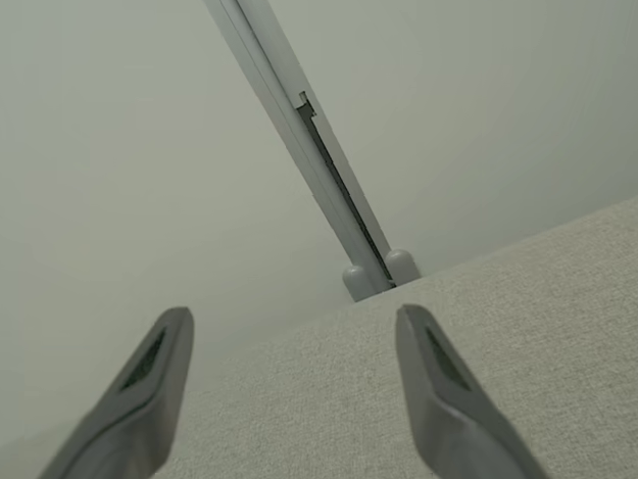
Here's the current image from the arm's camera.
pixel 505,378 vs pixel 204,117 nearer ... Pixel 505,378.
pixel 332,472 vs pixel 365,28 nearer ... Pixel 332,472.
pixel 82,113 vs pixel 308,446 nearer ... Pixel 308,446.
